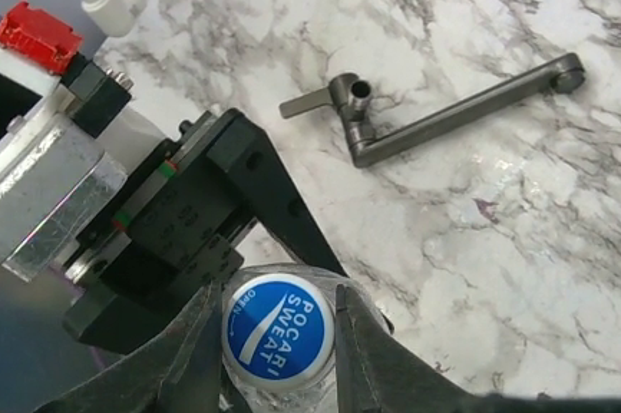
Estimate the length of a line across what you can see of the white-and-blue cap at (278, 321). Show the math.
Real size ~ 2.7 cm
Edges: (278, 273), (278, 390)
Size in pixels = 390 - 273 = 117 px
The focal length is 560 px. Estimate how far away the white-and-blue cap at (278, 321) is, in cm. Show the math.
Depth = focal length * real size / size in pixels = 560 * 2.7 / 117 = 12.9 cm
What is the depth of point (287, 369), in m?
0.129
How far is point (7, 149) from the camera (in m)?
0.144
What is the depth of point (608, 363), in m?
0.389
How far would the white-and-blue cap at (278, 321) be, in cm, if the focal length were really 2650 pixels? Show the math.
Depth = focal length * real size / size in pixels = 2650 * 2.7 / 117 = 61.2 cm
